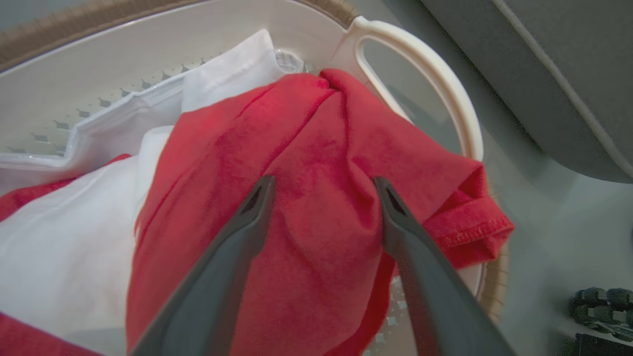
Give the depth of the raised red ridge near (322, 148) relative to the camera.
Around 105 mm.
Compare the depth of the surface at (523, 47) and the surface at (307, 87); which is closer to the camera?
The surface at (307, 87).
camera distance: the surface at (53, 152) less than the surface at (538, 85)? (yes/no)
Yes.
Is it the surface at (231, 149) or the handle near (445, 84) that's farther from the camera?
The handle near (445, 84).
